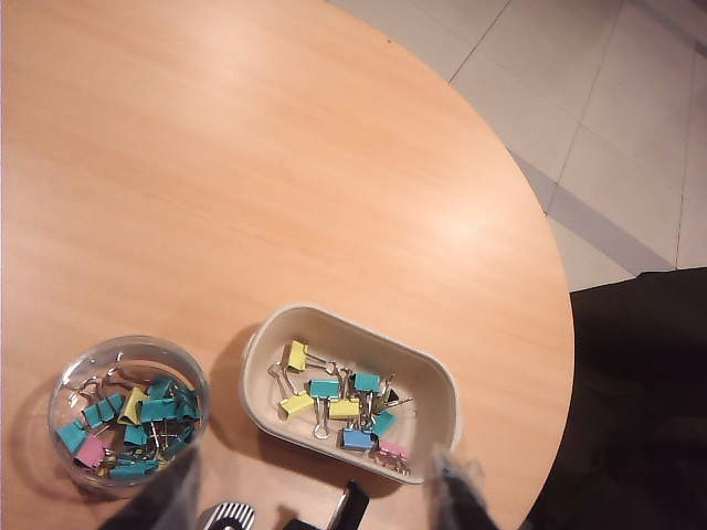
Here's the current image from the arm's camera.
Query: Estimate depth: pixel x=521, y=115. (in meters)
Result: Approx. 1.956 meters
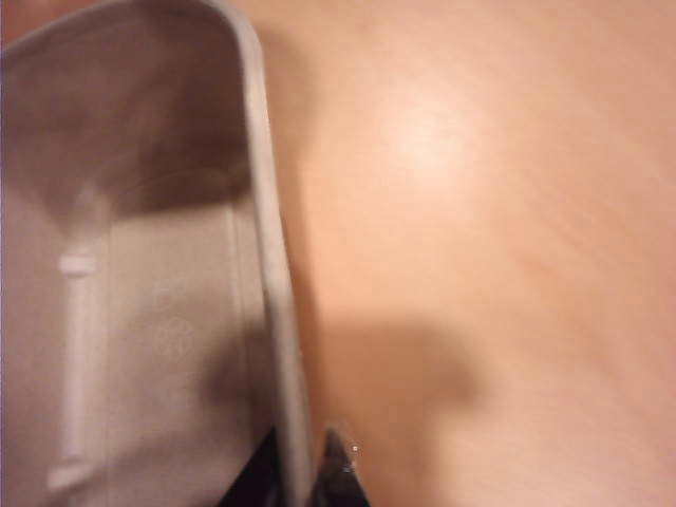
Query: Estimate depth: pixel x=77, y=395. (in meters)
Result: Approx. 0.151 meters
